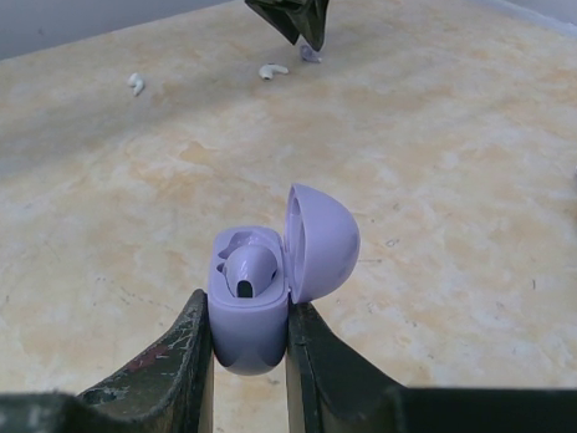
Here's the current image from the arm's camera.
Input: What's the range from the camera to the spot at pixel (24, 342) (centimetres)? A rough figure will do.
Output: 28 centimetres
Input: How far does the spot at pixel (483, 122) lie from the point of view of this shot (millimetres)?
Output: 446 millimetres
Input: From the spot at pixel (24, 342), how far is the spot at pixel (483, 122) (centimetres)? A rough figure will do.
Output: 40 centimetres
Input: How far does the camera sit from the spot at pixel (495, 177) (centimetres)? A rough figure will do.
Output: 39 centimetres
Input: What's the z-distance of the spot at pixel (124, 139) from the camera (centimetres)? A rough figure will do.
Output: 44 centimetres
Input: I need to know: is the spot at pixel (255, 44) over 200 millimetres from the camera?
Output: Yes
